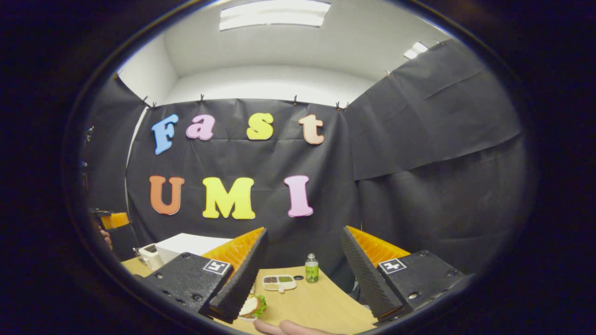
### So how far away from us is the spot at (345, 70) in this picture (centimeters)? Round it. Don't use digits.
one hundred eighty centimetres

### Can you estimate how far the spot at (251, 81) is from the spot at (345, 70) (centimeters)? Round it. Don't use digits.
one hundred fifty-nine centimetres

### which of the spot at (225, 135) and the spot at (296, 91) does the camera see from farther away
the spot at (296, 91)

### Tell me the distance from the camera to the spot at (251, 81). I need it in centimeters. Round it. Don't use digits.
one hundred nineteen centimetres

